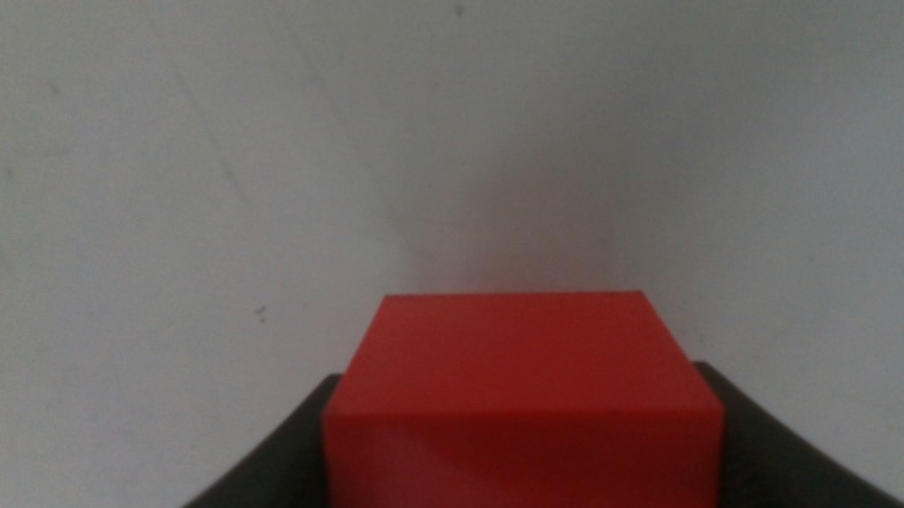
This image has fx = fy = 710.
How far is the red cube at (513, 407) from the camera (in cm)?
9.9
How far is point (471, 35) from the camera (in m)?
0.155
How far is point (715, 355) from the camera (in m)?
0.173
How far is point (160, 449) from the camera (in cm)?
16.4
